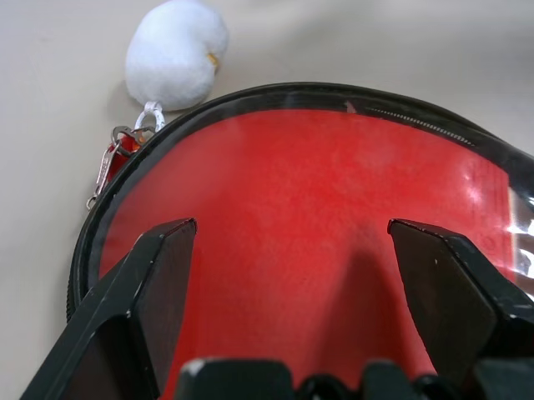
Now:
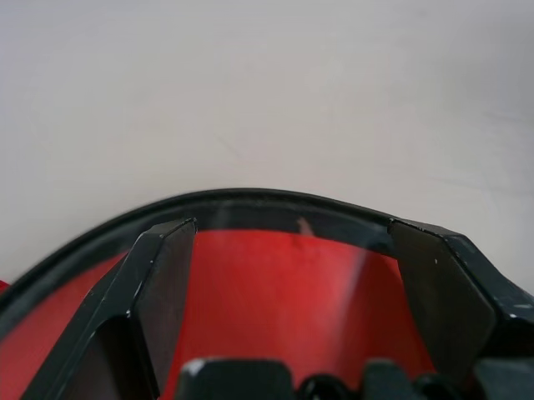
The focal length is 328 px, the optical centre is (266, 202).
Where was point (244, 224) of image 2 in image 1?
[311, 107]
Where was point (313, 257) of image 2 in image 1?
[363, 127]
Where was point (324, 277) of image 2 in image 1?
[371, 140]
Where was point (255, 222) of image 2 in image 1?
[319, 106]
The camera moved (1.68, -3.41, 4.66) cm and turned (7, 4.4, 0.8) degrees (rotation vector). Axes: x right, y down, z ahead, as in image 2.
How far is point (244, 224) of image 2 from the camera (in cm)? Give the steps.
Same point in image 1: (311, 107)
Lens distortion: small
Without the rotation = (311, 107) rotated by (-7, -4.4, -0.8) degrees = (284, 149)
Parallax in y = 149 − 224 = -75 px
Pixels from centre = 149 − 202 = -53 px
Depth = (focal length × move down − pixels from centre × move ahead) ÷ parallax = (328 × (-3.41) − (-53) × 4.66) ÷ (-75) = (-1118.48 − (-246.98)) ÷ (-75) = -871.5 ÷ (-75) = 11.6 cm
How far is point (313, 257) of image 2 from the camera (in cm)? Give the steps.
Same point in image 1: (363, 127)
Lens distortion: small
Without the rotation = (363, 127) rotated by (-7, -4.4, -0.8) degrees = (334, 168)
Parallax in y = 168 − 257 = -89 px
Pixels from centre = 168 − 202 = -34 px
Depth = (focal length × move down − pixels from centre × move ahead) ÷ parallax = (328 × (-3.41) − (-34) × 4.66) ÷ (-89) = (-1118.48 − (-158.44)) ÷ (-89) = -960.04 ÷ (-89) = 10.8 cm
